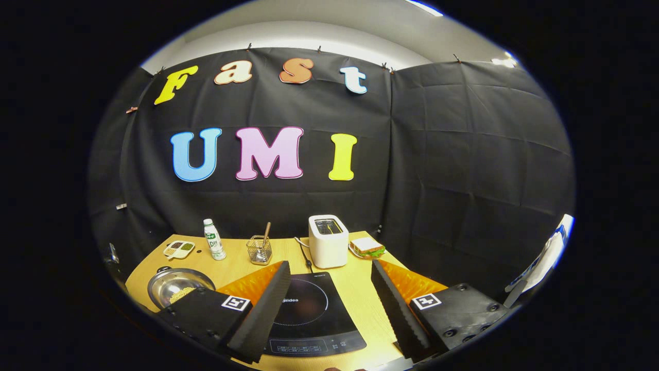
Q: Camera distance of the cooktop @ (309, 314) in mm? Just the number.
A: 291
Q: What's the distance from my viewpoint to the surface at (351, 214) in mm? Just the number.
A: 1062
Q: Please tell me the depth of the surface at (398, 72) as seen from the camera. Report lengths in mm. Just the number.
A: 970
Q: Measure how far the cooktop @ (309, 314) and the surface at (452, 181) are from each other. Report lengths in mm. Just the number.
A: 957
